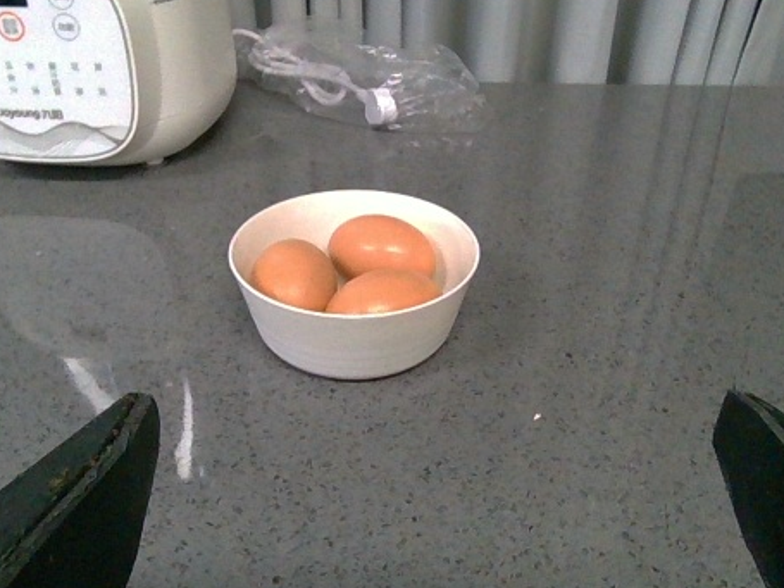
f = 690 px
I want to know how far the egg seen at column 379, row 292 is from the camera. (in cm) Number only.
30.1
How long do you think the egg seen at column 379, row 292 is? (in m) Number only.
0.047
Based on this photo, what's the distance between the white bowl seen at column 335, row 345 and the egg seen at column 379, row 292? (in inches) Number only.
1.2
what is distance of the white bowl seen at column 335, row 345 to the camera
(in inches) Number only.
11.5
